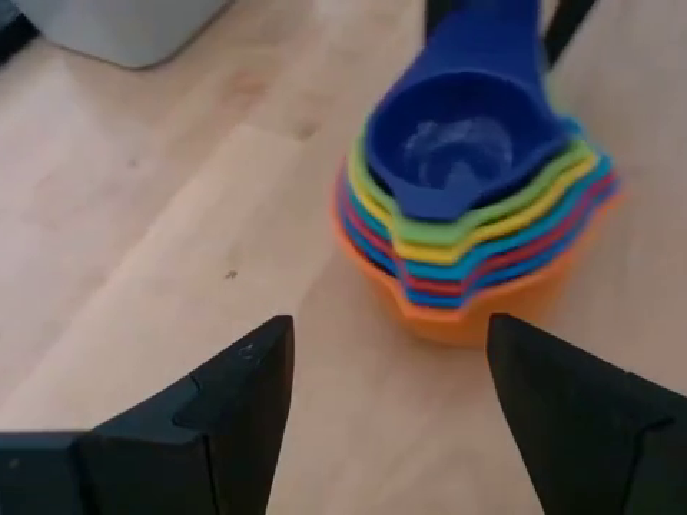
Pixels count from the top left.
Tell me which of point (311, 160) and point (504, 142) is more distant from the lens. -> point (311, 160)
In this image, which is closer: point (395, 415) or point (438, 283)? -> point (438, 283)
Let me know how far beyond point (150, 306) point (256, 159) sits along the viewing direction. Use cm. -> ~3.6cm
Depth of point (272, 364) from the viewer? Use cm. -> ~8.5cm
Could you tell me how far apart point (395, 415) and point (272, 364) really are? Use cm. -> ~9.3cm
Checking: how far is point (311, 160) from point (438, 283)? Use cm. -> ~13.3cm
